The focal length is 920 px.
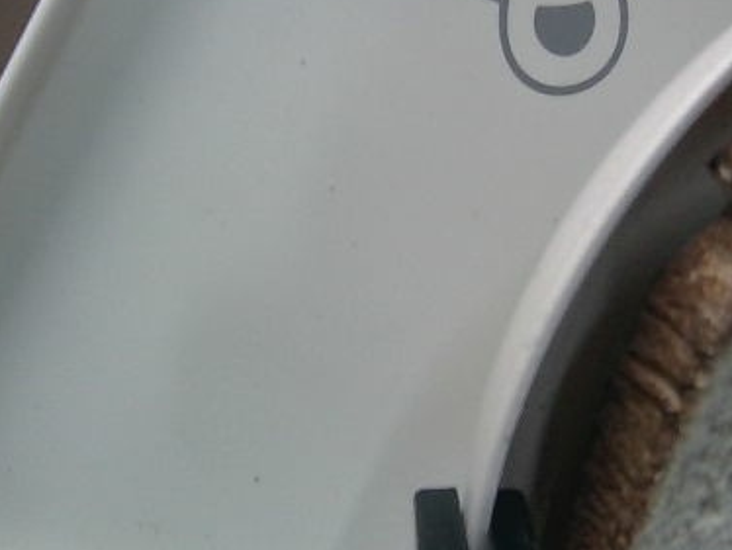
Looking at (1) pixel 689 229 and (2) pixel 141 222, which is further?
(2) pixel 141 222

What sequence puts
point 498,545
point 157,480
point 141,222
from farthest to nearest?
1. point 157,480
2. point 141,222
3. point 498,545

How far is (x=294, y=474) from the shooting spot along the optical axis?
0.727 ft

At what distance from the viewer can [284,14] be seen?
188 mm

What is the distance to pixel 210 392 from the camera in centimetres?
20.8

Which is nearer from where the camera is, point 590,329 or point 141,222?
point 590,329

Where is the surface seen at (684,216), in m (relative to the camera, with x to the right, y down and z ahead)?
(0.057, -0.010, 0.160)

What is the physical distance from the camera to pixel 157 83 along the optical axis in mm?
183

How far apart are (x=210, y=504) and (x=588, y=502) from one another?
3.68 inches

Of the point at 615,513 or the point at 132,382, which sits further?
the point at 132,382

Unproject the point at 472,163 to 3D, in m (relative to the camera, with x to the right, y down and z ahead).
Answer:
(0.025, -0.026, 0.210)

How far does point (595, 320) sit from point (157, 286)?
92mm

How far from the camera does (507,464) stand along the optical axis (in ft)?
0.550

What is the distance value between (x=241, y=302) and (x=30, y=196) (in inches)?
1.92

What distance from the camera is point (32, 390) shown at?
197 millimetres

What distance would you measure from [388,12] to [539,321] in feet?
0.263

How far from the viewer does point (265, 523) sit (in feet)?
0.733

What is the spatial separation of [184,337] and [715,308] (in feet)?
0.364

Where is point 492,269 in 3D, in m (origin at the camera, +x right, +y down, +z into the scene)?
(0.030, -0.001, 0.219)

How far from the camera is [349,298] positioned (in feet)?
0.691

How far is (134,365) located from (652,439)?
0.110 metres

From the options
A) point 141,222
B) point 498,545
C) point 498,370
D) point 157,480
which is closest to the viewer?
point 498,545

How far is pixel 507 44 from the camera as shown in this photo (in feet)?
0.672
